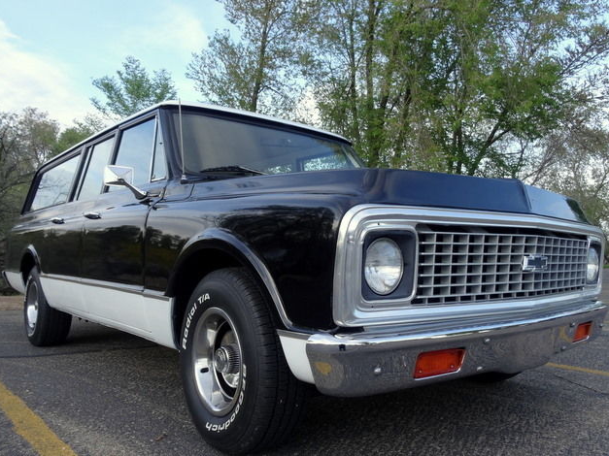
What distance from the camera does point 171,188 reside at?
300cm

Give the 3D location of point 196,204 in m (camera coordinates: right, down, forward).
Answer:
(-0.56, -0.12, 2.66)

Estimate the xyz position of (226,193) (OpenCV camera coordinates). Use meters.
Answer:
(-0.39, -0.17, 2.55)

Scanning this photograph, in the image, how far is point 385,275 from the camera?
1964 millimetres

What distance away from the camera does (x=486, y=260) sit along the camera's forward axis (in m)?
2.28

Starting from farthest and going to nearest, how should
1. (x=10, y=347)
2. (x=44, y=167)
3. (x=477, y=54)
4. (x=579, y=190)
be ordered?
(x=579, y=190) > (x=477, y=54) > (x=44, y=167) > (x=10, y=347)

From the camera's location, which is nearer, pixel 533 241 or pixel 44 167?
pixel 533 241

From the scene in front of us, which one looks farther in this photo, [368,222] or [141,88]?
[141,88]

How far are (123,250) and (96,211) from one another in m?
0.66

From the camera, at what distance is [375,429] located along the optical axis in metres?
2.58

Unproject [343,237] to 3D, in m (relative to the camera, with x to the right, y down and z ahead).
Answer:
(0.14, 0.03, 1.85)

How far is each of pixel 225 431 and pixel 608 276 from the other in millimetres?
18391

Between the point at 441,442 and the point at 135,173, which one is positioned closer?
the point at 441,442

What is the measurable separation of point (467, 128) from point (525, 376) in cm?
1212

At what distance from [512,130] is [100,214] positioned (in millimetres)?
13831

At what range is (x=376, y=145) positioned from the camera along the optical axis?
46.7 feet

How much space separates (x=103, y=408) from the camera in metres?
2.94

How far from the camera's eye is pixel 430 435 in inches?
98.8

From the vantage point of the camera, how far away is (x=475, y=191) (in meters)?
2.27

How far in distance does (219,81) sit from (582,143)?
11166 mm

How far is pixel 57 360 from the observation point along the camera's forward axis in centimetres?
419

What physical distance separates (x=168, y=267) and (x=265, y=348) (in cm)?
92

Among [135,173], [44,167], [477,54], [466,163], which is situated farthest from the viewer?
[466,163]
